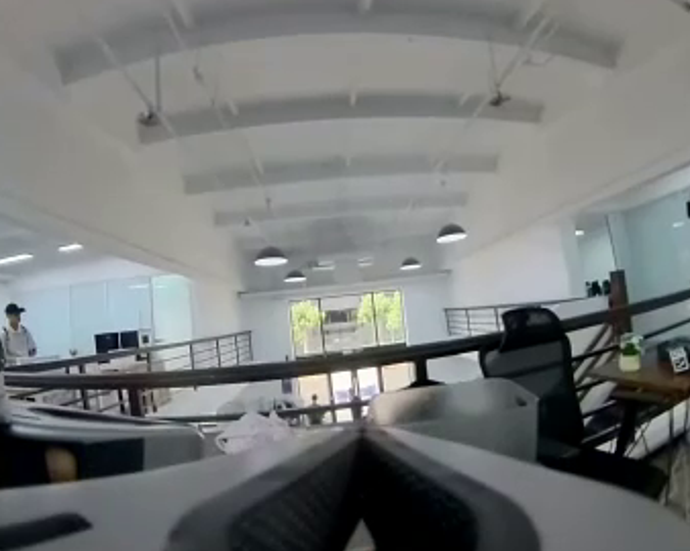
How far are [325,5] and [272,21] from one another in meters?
0.464

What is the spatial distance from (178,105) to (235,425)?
365.1 cm

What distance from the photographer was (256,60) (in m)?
2.697

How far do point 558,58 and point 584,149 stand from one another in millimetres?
1356

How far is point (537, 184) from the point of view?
4226mm

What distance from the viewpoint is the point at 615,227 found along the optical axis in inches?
165.93

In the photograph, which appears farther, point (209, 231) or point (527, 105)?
point (209, 231)

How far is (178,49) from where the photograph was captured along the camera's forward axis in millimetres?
2093

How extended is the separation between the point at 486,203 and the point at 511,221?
2.875ft

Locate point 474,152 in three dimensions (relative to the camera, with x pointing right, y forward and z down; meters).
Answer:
(2.235, 4.865, -2.158)

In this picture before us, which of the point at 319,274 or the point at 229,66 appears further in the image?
the point at 319,274

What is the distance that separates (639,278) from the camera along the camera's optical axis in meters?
3.936

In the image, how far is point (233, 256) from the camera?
680.9 cm

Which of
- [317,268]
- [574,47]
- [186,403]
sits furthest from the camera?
[317,268]

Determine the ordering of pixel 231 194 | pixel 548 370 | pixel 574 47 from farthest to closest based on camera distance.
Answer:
pixel 231 194
pixel 574 47
pixel 548 370

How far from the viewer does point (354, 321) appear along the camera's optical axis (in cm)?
670.6

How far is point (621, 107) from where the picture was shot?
2.499 meters

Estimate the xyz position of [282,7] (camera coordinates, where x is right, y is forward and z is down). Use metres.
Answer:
(-0.550, 2.072, -2.228)

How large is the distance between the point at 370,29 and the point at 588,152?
311.4cm

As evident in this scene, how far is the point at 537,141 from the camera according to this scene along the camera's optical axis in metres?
4.079

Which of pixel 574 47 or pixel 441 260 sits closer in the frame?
pixel 574 47

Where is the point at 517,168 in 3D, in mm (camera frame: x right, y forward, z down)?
(2941, 4663, -1850)

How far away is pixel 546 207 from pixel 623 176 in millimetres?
1432
